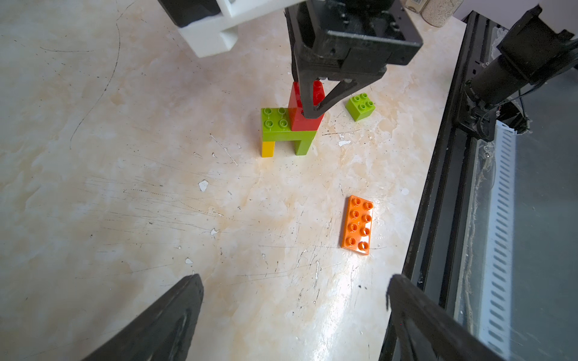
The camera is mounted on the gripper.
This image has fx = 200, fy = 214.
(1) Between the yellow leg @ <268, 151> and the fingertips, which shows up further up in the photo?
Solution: The yellow leg @ <268, 151> is further up in the photo.
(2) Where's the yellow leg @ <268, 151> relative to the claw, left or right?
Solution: Should be left.
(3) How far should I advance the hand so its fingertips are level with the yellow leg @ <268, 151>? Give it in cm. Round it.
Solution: Approx. 19 cm.
